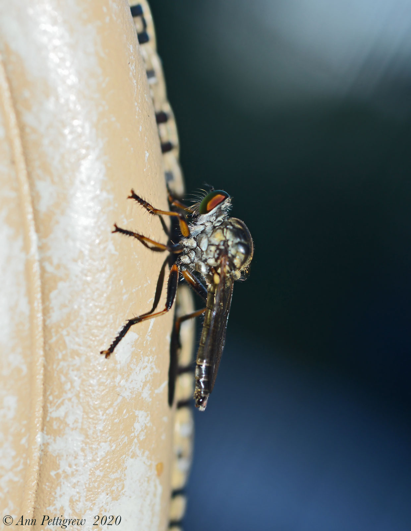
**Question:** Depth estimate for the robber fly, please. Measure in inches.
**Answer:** I'd estimate 1.5in.

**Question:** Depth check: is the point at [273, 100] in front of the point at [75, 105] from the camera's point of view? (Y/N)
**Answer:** N

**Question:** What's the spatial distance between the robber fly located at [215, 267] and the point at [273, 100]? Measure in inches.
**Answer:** Estimated: 0.8in.

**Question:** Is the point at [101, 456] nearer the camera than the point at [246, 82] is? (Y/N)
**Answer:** Y

